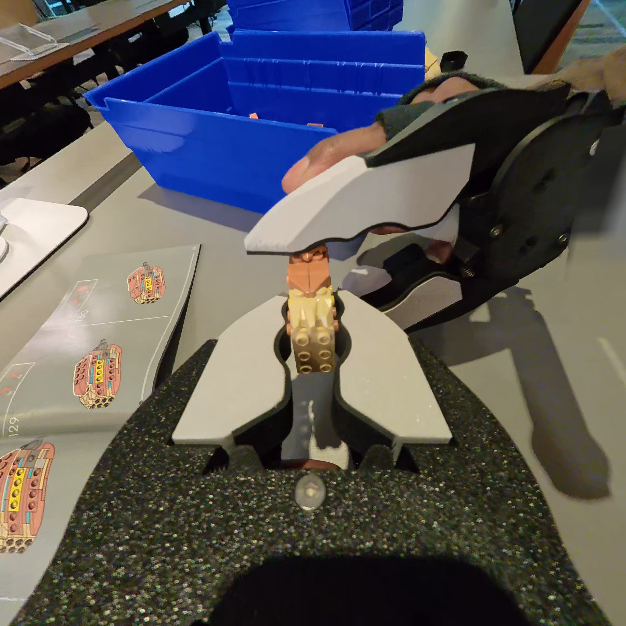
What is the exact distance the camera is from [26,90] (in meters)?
1.28

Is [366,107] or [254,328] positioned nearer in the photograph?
[254,328]

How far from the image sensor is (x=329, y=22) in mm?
458

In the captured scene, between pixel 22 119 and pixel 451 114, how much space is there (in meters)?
2.41

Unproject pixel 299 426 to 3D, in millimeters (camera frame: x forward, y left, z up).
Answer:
(175, 9, -76)

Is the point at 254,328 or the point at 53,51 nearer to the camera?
the point at 254,328

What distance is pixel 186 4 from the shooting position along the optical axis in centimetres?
191.7

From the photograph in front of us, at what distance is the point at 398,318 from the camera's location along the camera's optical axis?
143 millimetres

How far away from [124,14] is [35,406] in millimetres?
2493

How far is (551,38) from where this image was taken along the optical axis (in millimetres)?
588

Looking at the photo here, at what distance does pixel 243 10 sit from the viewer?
1.719ft

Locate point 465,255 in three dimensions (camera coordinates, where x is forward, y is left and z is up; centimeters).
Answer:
(12.9, -7.5, 2.8)

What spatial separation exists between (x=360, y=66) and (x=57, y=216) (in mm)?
410

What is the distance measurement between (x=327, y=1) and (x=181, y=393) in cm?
65.7

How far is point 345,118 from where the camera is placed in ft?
1.16

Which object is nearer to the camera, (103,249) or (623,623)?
(623,623)

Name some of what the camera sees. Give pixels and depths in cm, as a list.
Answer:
- blue divided bin (216, 152): 24.4 cm
- open instruction booklet (101, 338): 21.3 cm
- white board (37, 230): 31.6 cm

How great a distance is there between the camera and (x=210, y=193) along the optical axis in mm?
310
